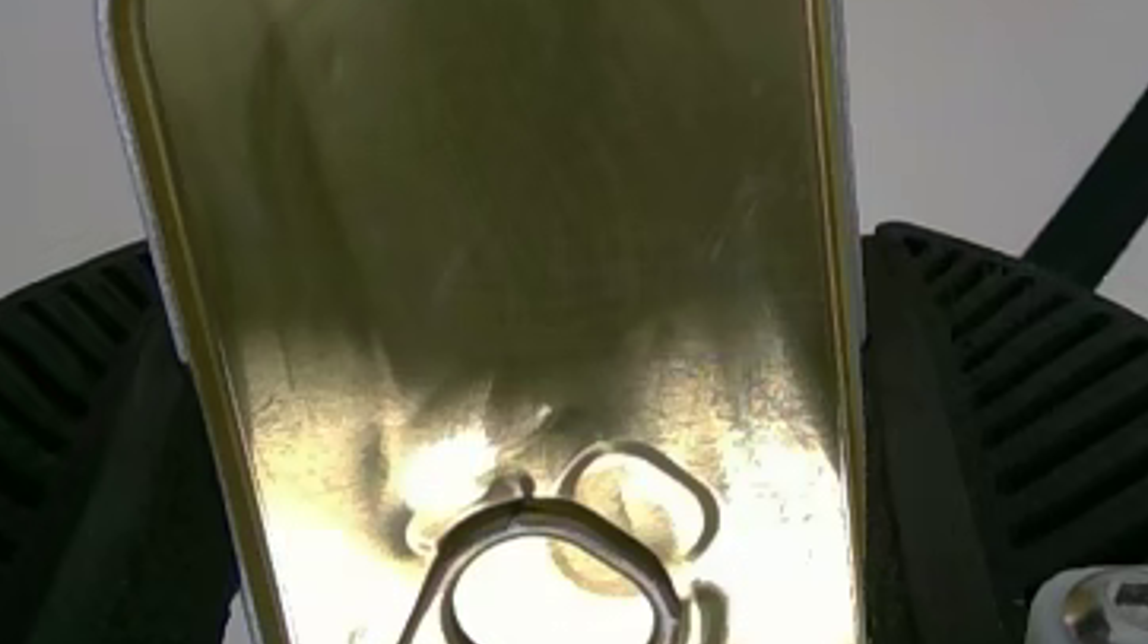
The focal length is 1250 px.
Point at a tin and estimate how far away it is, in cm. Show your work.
Pixel: (493, 115)
Endpoints: (177, 347), (857, 287)
Size in the image = √((857 − 177)² + (347 − 287)²) = 683 px
Actual size ≈ 5.3 cm
Distance = focal length × actual size ÷ size in the image = 1250 × 5.3 ÷ 683 = 9.7 cm
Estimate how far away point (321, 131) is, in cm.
9.6
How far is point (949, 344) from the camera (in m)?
0.10
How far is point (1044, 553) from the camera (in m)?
0.08
